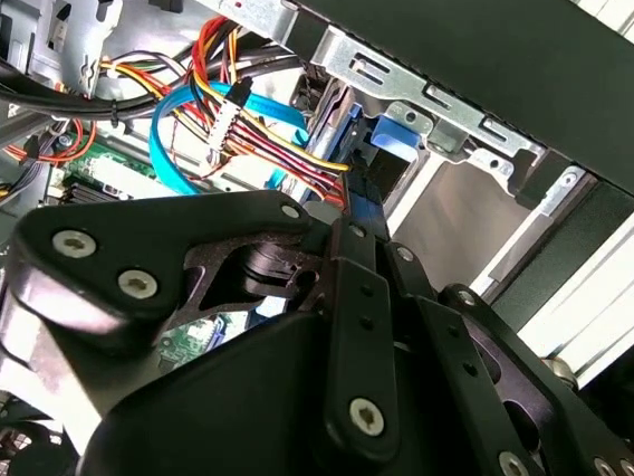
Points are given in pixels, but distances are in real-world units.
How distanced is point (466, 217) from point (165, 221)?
19.7 centimetres

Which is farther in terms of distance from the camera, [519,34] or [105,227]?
[519,34]

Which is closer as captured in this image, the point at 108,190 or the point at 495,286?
the point at 495,286

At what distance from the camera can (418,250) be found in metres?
0.295

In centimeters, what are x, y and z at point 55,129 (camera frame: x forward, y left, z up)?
(28.6, 16.9, 7.0)

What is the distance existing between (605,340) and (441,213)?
0.836 ft

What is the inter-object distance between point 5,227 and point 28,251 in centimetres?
33.0

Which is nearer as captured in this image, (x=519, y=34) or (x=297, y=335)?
(x=297, y=335)

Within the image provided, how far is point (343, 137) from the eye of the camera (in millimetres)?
168

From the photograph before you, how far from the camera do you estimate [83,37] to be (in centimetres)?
23.4

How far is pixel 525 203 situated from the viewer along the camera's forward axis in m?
0.155

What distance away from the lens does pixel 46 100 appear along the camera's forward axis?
230mm

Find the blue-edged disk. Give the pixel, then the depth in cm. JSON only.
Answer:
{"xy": [390, 167], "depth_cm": 16.6}

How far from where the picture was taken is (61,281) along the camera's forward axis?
0.066 metres

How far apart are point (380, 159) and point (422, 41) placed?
4.8 cm

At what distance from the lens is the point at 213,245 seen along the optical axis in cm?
9.3

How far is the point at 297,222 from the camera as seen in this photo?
0.112m

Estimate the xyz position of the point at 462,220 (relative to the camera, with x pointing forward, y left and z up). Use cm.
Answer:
(25.1, -8.3, 1.0)
